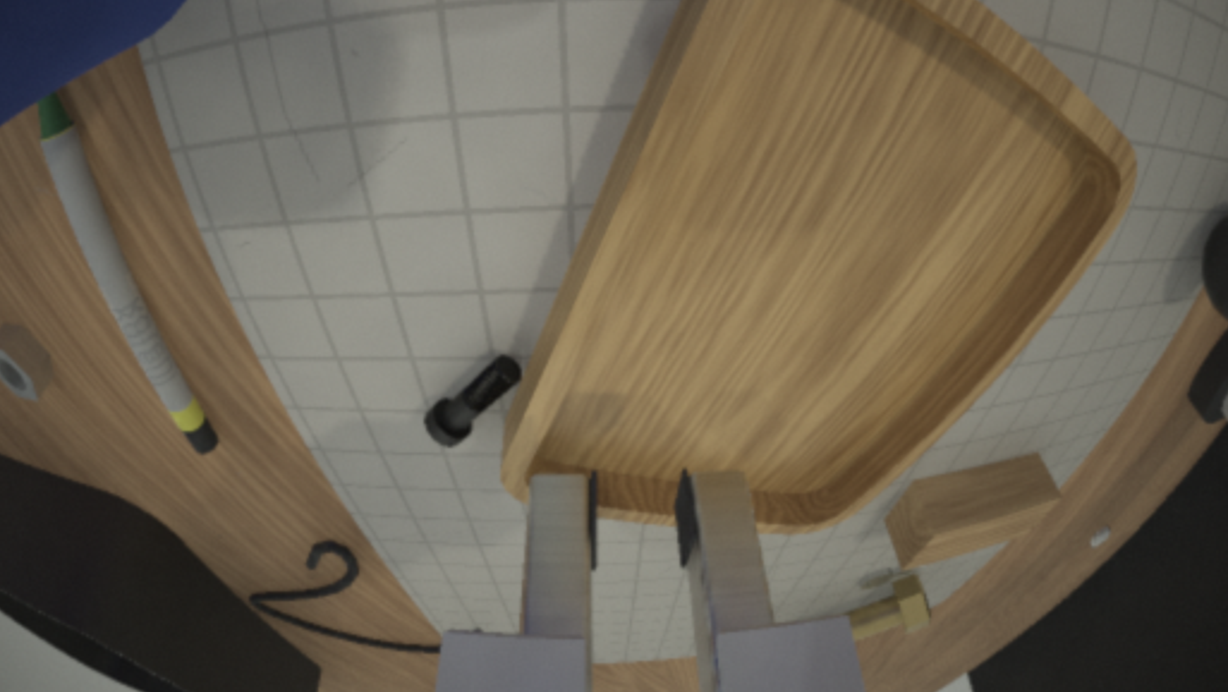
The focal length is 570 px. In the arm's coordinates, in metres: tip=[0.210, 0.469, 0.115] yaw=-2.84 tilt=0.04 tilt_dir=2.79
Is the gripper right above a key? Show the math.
Key: pixel (884, 575)
Spot straight below the gripper: (623, 355)
Error right in the image ≈ 0.150 m
Error up in the image ≈ -0.181 m
Image right, in the arm's axes = (cos(yaw), sin(yaw)) = (cos(-2.84), sin(-2.84)) = (-0.955, -0.297)
Image up, in the arm's axes = (-sin(yaw), cos(yaw)) = (0.297, -0.955)
Move = error right × image right + error up × image up = 0.150 × (-0.955, -0.297) + (-0.181) × (0.297, -0.955) = (-0.197, 0.128) m
Target = tip + move = (0.210, 0.469) + (-0.197, 0.128) = (0.013, 0.597) m
Distance to move = √((-0.197)² + 0.128²) = 0.235 m
Lined up (within 0.02 m)? 0.235 ≥ 0.02, so no
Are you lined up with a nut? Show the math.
Nut: pixel (25, 357)
Spot straight below the gripper: (623, 355)
Error right in the image ≈ -0.207 m
Error up in the image ≈ -0.005 m
Image right, in the arm's axes = (cos(yaw), sin(yaw)) = (cos(-2.84), sin(-2.84)) = (-0.955, -0.297)
Image up, in the arm's axes = (-sin(yaw), cos(yaw)) = (0.297, -0.955)
Move = error right × image right + error up × image up = -0.207 × (-0.955, -0.297) + (-0.005) × (0.297, -0.955) = (0.196, 0.066) m
Target = tip + move = (0.210, 0.469) + (0.196, 0.066) = (0.406, 0.535) m
Distance to move = √(0.196² + 0.066²) = 0.207 m
Lined up (within 0.02 m)? 0.207 ≥ 0.02, so no
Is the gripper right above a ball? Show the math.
Ball: pixel (1224, 266)
Spot straight below the gripper: (623, 355)
Error right in the image ≈ 0.209 m
Error up in the image ≈ 0.035 m
Image right, in the arm's axes = (cos(yaw), sin(yaw)) = (cos(-2.84), sin(-2.84)) = (-0.955, -0.297)
Image up, in the arm's axes = (-sin(yaw), cos(yaw)) = (0.297, -0.955)
Move = error right × image right + error up × image up = 0.209 × (-0.955, -0.297) + 0.035 × (0.297, -0.955) = (-0.189, -0.095) m
Target = tip + move = (0.210, 0.469) + (-0.189, -0.095) = (0.021, 0.374) m
Distance to move = √((-0.189)² + (-0.095)²) = 0.212 m
Lined up (within 0.02 m)? 0.212 ≥ 0.02, so no
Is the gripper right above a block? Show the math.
Block: pixel (970, 508)
Spot straight below the gripper: (623, 355)
Error right in the image ≈ 0.142 m
Error up in the image ≈ -0.083 m
Image right, in the arm's axes = (cos(yaw), sin(yaw)) = (cos(-2.84), sin(-2.84)) = (-0.955, -0.297)
Image up, in the arm's axes = (-sin(yaw), cos(yaw)) = (0.297, -0.955)
Move = error right × image right + error up × image up = 0.142 × (-0.955, -0.297) + (-0.083) × (0.297, -0.955) = (-0.160, 0.037) m
Target = tip + move = (0.210, 0.469) + (-0.160, 0.037) = (0.050, 0.506) m
Distance to move = √((-0.160)² + 0.037²) = 0.164 m
Lined up (within 0.02 m)? 0.164 ≥ 0.02, so no
